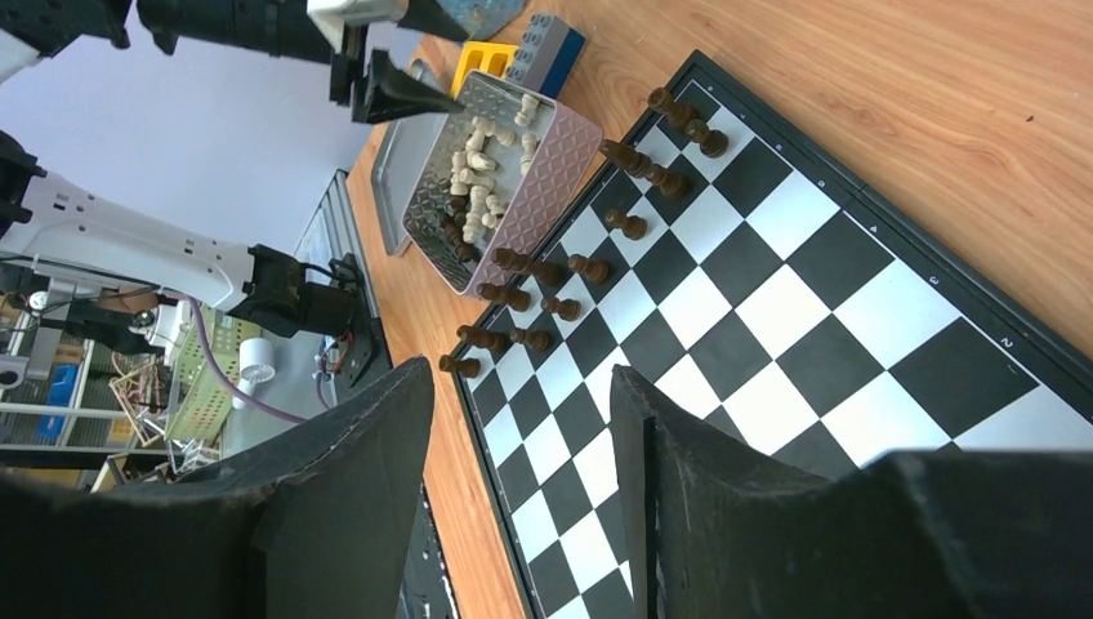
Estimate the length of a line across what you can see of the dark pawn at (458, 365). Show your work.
True size ≈ 3.5 cm
Edges: (438, 363), (480, 369)
Apparent size = √((480 - 438)² + (369 - 363)²) = 42 px
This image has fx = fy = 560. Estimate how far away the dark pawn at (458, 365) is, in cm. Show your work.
Depth = focal length · true size / apparent size = 560 · 3.5 / 42 = 46.7 cm
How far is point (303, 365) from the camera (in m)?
0.81
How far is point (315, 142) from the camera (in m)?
0.86
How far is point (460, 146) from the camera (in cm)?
56.6
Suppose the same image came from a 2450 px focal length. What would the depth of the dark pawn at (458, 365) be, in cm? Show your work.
Depth = focal length · true size / apparent size = 2450 · 3.5 / 42 = 204.2 cm
